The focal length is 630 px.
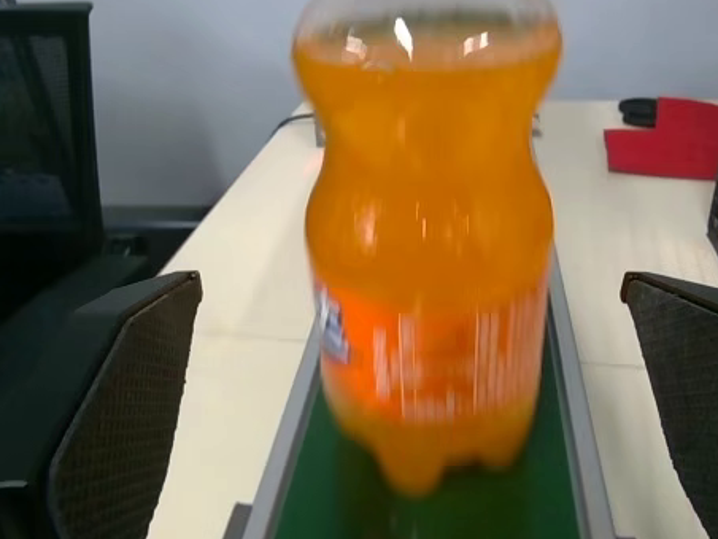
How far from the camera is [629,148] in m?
0.507

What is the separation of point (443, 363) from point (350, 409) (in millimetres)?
39

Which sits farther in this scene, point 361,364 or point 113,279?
point 113,279

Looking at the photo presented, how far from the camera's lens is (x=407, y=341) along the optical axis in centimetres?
15.7

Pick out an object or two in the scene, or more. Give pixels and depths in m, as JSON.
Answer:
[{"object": "bottle", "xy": [431, 220], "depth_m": 0.143}]

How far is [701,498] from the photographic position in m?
0.083

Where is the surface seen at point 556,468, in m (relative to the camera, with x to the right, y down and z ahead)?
(0.055, 0.055, 0.177)

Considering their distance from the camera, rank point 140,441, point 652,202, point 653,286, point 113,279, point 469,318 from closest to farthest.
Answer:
1. point 140,441
2. point 653,286
3. point 469,318
4. point 652,202
5. point 113,279

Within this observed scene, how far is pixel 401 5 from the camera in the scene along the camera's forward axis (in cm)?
12.7

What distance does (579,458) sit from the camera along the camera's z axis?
0.180 meters

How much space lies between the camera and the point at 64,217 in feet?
2.666

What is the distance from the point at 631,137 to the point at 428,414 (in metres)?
0.433

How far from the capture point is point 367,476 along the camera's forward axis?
18.0 centimetres

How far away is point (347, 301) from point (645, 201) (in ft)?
1.187

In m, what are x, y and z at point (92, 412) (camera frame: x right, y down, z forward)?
(-0.027, 0.014, 0.063)

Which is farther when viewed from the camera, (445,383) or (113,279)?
(113,279)

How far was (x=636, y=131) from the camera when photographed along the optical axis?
1.721ft
